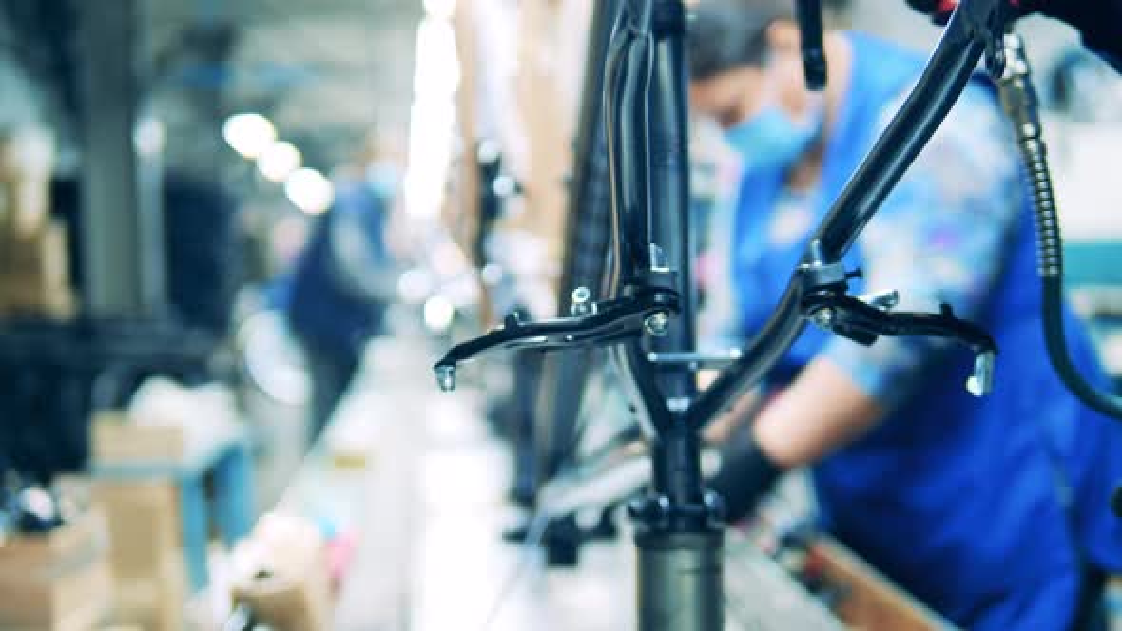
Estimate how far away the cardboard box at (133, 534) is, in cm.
228.1
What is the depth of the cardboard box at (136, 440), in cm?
250.2
